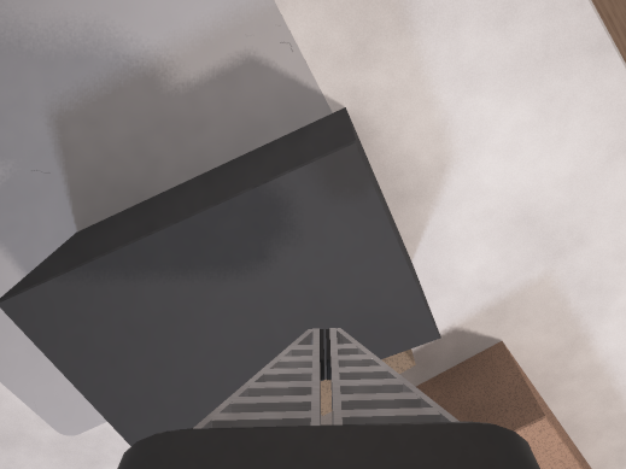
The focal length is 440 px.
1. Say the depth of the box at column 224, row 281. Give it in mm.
Approx. 189 millimetres.
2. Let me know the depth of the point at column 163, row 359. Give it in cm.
Approx. 20.8 centimetres.
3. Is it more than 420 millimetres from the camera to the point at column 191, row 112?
No.
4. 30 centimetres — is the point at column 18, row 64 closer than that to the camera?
Yes.
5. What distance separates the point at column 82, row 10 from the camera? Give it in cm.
Approx. 21.0 centimetres.
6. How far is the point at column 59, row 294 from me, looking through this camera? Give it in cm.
Approx. 19.3 centimetres.
